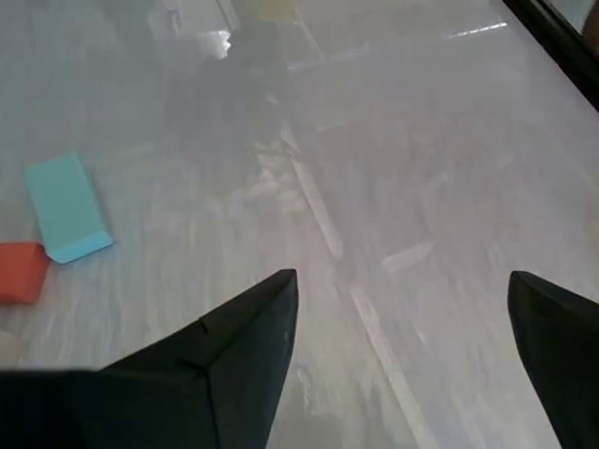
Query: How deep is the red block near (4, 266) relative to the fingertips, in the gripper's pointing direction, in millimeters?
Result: 91 mm along the approach axis.
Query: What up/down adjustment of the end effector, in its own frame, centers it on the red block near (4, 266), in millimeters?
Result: For the arm to point straight at the red block near (4, 266), its up/down shift in the gripper's frame is 39 mm down.
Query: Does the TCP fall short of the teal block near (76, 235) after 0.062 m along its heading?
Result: yes
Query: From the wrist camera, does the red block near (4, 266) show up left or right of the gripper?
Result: The red block near (4, 266)? left.
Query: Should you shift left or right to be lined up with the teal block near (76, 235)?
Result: Left, judging by the image.
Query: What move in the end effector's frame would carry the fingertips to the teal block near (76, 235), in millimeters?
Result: Shift 168 mm to the left, 29 mm down and 109 mm forward.
